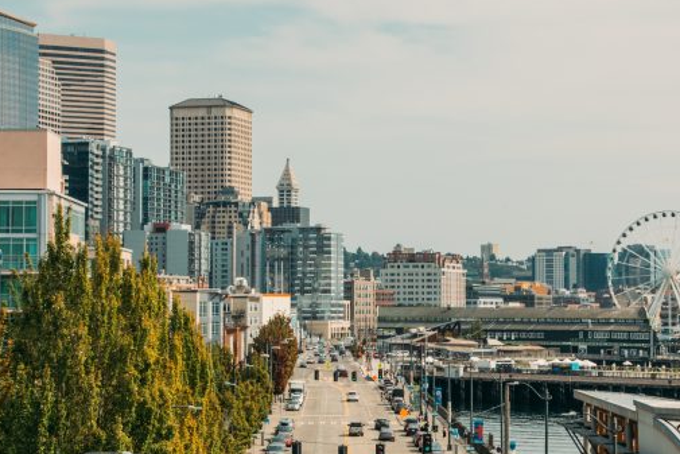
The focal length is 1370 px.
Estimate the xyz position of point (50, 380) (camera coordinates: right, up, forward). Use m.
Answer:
(-6.24, -3.31, 29.90)

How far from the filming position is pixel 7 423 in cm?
2945

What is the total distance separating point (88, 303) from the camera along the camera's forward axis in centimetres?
3233

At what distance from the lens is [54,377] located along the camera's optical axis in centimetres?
3051

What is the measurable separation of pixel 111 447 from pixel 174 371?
690 centimetres

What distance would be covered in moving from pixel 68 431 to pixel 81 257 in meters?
4.58

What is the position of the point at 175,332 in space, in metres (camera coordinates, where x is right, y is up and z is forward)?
(-6.35, -4.07, 53.47)

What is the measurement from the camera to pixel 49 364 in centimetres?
3051

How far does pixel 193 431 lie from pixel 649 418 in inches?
730

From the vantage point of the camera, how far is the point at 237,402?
79.0 metres

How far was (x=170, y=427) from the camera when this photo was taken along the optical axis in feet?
105

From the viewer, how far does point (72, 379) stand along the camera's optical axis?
30578mm

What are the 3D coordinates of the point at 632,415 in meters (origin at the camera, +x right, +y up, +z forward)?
(11.69, -7.54, 54.70)

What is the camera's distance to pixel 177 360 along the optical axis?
38.1 m

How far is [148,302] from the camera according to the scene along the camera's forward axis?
3876 centimetres
